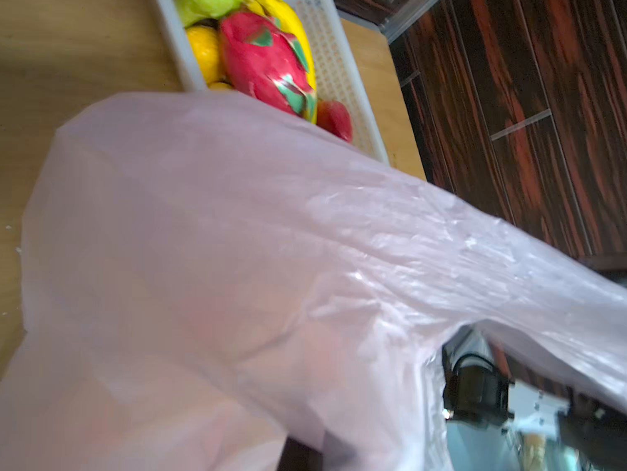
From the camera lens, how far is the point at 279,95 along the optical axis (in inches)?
12.87

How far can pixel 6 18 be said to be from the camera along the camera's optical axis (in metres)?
0.280

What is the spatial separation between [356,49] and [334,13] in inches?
8.95

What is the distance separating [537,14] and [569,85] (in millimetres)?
144

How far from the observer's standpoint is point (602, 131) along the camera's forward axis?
0.508 meters

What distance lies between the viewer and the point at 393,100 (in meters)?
0.693

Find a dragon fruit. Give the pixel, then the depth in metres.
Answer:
[265, 60], 0.309 metres

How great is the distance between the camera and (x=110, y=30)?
1.095ft

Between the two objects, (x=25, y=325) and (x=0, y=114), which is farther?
(x=0, y=114)

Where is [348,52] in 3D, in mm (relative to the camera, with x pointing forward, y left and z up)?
(433, -54, 258)

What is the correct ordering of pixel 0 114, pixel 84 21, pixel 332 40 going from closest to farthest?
1. pixel 0 114
2. pixel 84 21
3. pixel 332 40

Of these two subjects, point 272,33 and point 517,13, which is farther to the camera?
point 517,13

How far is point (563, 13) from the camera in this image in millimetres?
521

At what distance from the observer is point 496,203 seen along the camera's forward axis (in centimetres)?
65.5

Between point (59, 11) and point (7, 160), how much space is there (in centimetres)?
16.5

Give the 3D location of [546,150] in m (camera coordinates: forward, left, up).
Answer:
(0.570, -0.476, 0.160)

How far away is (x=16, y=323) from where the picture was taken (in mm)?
239

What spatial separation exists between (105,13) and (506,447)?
109.9cm
